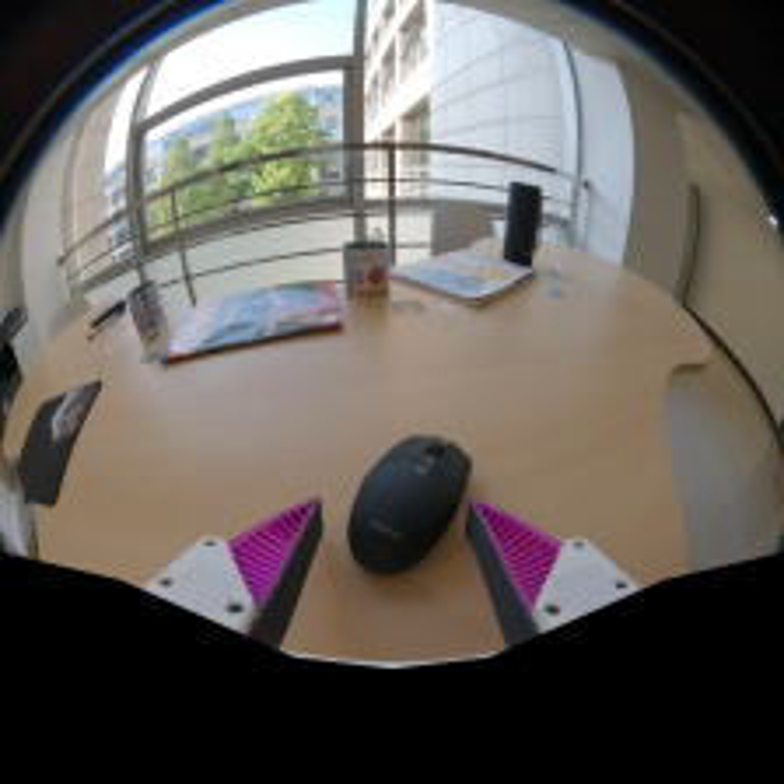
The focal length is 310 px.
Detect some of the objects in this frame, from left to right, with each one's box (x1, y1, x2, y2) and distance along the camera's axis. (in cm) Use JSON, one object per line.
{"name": "printed can", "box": [126, 280, 164, 340], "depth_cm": 40.8}
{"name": "magazine", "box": [161, 280, 343, 364], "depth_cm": 44.4}
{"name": "printed can", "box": [343, 242, 388, 298], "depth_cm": 43.1}
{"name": "black computer mouse", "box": [346, 434, 472, 574], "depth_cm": 17.4}
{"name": "open booklet", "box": [388, 248, 536, 304], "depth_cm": 54.0}
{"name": "white chair", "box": [430, 203, 494, 256], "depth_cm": 127.6}
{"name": "black cylindrical speaker", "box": [504, 182, 542, 266], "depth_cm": 55.5}

